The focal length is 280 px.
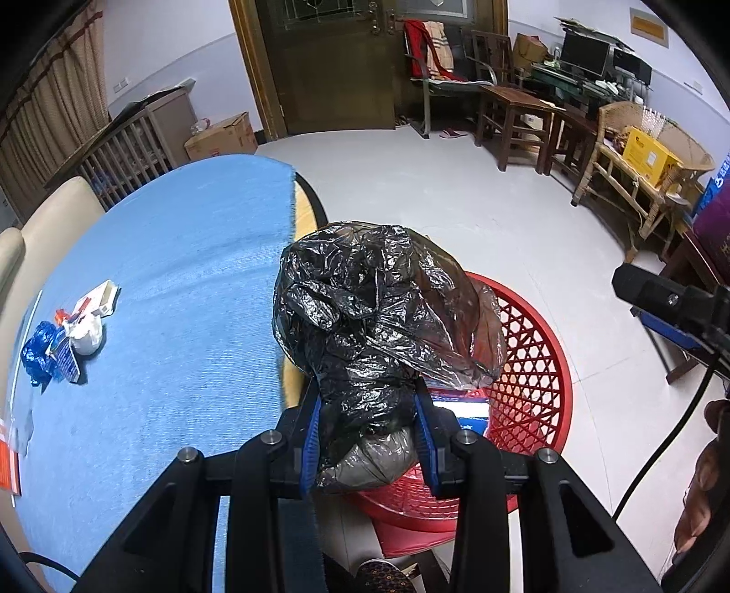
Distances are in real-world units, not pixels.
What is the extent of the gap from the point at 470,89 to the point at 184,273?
1.98m

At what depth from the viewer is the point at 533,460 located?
64 mm

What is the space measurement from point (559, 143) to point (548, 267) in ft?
3.92

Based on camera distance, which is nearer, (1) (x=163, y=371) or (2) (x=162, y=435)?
(2) (x=162, y=435)

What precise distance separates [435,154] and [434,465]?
6.183ft

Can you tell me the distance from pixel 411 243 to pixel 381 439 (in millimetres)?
76

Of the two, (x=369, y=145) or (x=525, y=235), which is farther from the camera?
(x=369, y=145)

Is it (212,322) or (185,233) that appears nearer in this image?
(212,322)

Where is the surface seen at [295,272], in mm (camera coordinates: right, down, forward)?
(-27, -16, 110)

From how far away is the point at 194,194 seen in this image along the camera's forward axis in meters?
0.37

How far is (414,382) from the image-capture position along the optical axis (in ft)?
0.33

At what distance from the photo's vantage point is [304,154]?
5.767 ft

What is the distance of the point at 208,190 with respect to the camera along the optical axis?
36.5 centimetres

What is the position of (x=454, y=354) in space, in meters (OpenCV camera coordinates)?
(0.034, 0.016, 0.102)

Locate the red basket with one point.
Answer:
[533, 365]

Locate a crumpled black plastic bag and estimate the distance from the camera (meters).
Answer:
(365,347), 0.097 meters

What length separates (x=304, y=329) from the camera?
4.19 inches

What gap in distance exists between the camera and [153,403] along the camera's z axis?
0.575ft

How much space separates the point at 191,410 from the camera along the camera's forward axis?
0.17m
